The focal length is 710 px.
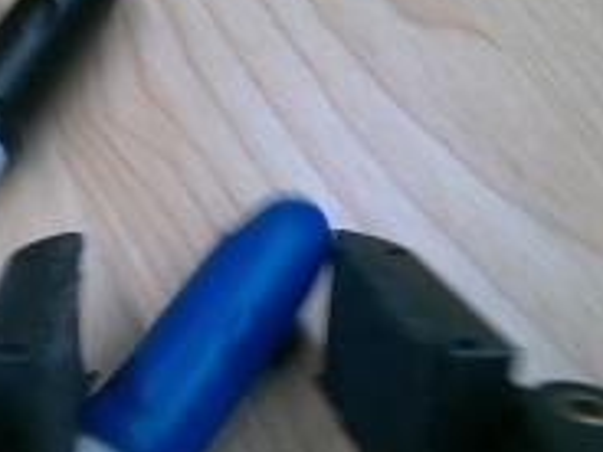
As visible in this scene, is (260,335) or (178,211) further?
(178,211)

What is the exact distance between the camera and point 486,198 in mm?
131

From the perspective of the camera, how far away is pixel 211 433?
97mm

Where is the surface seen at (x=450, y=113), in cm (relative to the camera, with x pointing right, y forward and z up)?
(2.6, 13.8, 2.0)

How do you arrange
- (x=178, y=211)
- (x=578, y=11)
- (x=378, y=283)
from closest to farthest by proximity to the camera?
1. (x=378, y=283)
2. (x=178, y=211)
3. (x=578, y=11)

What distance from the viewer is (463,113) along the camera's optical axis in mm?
139

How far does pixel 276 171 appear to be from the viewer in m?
0.13

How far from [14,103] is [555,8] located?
0.11 meters

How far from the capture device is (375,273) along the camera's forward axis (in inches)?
3.28

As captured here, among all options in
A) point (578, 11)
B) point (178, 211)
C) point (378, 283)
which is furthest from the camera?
point (578, 11)

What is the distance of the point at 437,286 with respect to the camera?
0.08 m

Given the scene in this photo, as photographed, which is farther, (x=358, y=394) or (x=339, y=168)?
(x=339, y=168)

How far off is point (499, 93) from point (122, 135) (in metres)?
0.07

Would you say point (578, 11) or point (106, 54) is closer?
point (106, 54)

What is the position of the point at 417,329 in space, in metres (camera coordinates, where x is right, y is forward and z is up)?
(0.011, 0.073, -0.010)

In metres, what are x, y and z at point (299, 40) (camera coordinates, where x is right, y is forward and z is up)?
(-0.001, 0.141, 0.036)

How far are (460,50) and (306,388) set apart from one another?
0.242 ft

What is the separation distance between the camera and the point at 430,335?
72 mm

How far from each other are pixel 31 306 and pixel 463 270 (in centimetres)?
7.5

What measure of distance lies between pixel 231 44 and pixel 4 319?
0.08 metres

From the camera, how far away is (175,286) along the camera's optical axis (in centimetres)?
11.3

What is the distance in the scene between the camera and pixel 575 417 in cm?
6.9

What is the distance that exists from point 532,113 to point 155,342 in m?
0.09
